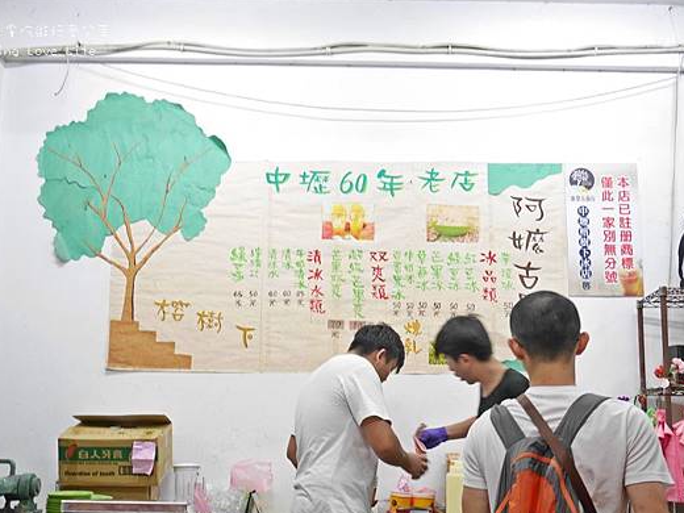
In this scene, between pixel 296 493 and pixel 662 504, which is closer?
pixel 662 504

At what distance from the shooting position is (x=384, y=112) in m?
4.39

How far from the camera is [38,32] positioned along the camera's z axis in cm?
438

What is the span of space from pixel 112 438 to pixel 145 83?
187 cm

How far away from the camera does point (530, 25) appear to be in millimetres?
4498

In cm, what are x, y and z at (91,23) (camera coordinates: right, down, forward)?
(-132, -123, 441)

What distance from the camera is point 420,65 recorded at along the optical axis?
175 inches

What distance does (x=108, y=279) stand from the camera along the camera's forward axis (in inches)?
164

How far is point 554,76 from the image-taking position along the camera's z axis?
4463 mm

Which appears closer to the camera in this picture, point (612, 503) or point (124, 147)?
point (612, 503)

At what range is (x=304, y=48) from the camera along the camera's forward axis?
439 centimetres

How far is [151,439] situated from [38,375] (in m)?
0.86

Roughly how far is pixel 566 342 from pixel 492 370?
173 centimetres

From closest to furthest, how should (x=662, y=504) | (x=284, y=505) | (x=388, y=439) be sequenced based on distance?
1. (x=662, y=504)
2. (x=388, y=439)
3. (x=284, y=505)

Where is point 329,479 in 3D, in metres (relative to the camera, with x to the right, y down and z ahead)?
(-0.05, 0.84, 3.16)

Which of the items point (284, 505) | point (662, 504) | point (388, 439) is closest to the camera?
point (662, 504)

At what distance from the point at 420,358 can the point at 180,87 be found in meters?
1.87

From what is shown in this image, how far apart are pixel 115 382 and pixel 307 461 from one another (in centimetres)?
129

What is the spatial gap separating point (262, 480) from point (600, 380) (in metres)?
1.73

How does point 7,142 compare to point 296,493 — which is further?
point 7,142

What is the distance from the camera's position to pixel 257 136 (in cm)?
435

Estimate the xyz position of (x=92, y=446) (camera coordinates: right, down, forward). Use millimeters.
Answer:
(-1060, 808, 3556)

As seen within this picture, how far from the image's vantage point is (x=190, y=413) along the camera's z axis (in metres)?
4.07
